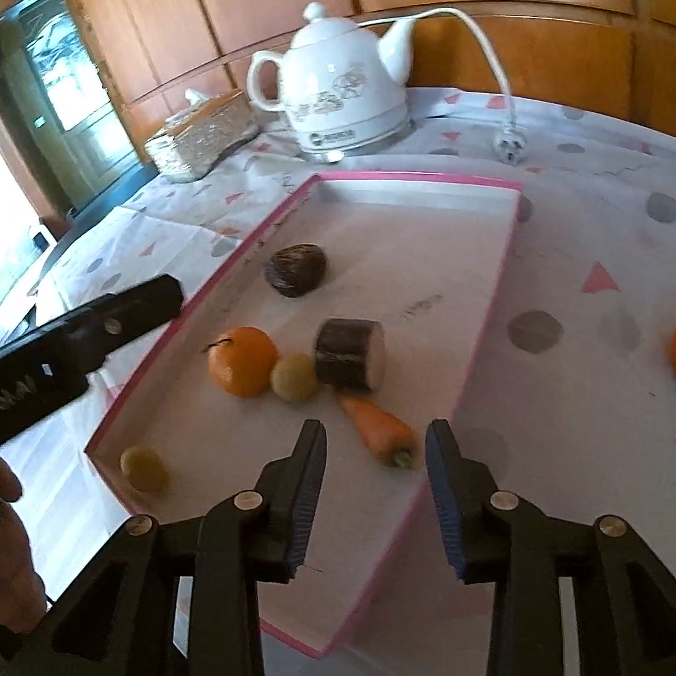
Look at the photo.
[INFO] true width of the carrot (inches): 0.8
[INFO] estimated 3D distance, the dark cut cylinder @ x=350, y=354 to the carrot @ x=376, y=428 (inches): 1.4
